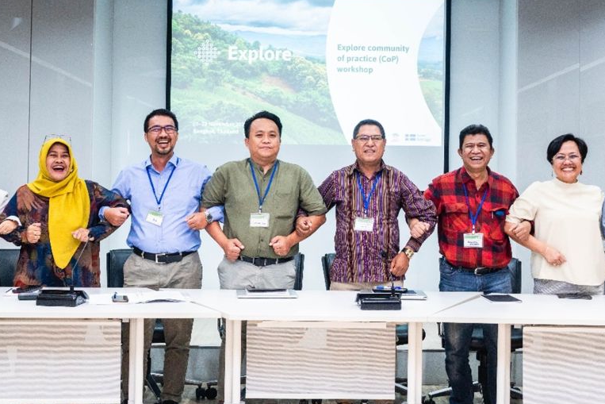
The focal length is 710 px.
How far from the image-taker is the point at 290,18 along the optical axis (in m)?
6.46

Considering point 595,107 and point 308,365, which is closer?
point 308,365

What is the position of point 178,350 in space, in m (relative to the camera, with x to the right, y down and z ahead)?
(-0.69, 0.82, 3.95)

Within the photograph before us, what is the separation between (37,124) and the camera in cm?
600

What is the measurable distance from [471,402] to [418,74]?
134 inches

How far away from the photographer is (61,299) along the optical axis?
3.26m

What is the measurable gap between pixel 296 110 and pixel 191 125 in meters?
0.98

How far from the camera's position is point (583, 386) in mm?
3455

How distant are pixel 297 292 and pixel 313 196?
0.57 m

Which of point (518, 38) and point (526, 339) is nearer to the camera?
point (526, 339)

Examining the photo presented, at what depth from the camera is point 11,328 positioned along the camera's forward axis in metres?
3.35

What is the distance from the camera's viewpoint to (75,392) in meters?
3.39

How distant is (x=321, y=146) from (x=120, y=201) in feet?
9.42

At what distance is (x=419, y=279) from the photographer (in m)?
6.66

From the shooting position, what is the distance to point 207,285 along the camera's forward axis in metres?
6.69

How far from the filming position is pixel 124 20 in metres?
6.44

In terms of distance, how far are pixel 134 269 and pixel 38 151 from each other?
254 cm

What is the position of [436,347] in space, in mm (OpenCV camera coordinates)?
(1034, 1122, 5589)

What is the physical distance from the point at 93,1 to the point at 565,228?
423 cm

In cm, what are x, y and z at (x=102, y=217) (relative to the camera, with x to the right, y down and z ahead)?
(-114, 9, 399)
